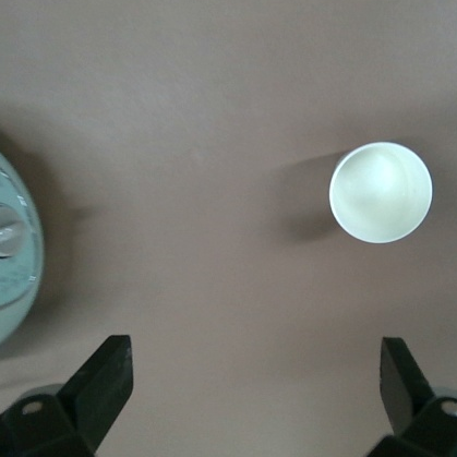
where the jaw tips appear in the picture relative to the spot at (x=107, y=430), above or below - above
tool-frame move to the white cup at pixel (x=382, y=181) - right by 0.102 m; up by 0.059 m; forward by 0.233 m
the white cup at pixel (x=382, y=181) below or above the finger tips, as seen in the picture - above
